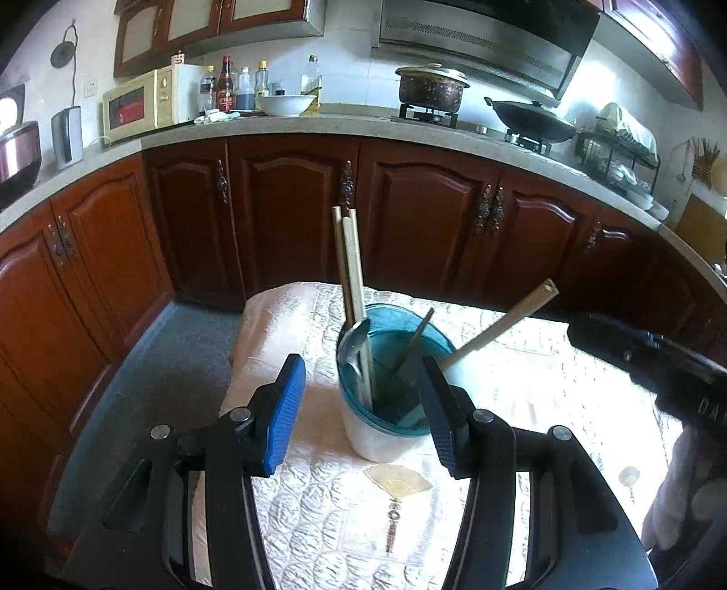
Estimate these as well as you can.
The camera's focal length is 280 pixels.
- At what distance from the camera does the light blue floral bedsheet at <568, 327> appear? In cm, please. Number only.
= Light blue floral bedsheet not visible.
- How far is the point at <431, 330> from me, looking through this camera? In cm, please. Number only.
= 26.8
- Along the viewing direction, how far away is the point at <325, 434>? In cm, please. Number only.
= 28.9
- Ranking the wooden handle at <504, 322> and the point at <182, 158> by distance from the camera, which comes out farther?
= point at <182, 158>
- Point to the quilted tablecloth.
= <327, 513>
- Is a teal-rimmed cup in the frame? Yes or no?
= Yes.
